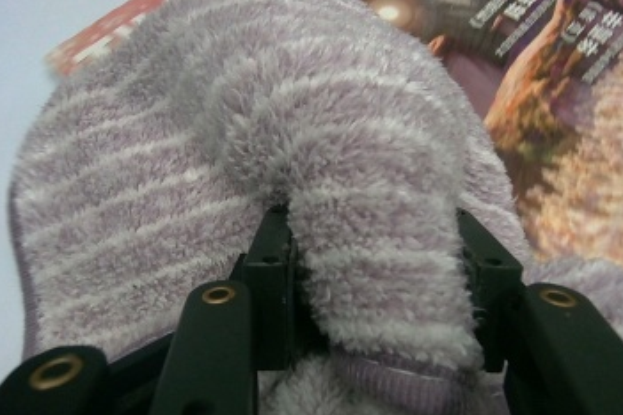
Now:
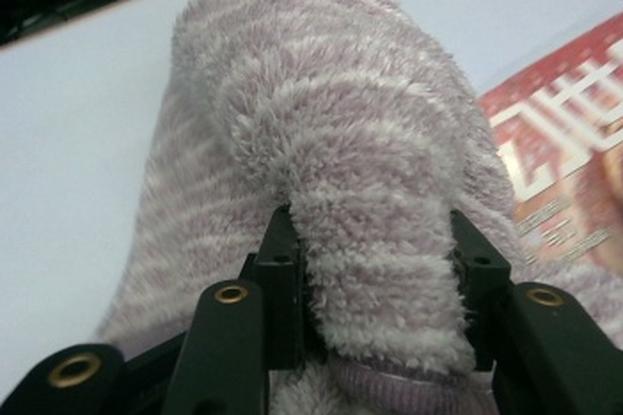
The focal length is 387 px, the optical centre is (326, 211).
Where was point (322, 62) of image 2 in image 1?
moved
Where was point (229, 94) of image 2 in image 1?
moved
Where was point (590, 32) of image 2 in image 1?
out of view
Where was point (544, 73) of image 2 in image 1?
out of view
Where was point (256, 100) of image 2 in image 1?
moved
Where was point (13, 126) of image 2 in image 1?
out of view
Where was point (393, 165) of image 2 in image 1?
moved
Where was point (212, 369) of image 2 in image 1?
on the gripper
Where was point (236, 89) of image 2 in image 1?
moved
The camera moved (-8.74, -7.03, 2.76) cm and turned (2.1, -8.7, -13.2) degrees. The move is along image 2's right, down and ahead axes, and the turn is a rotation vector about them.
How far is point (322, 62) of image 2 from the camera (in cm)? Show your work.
In image 1: it moved, so can't triangulate
Depth by eye ≈ 8.5 cm
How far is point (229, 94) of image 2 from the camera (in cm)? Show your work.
In image 1: it moved, so can't triangulate
Depth by eye ≈ 9.1 cm
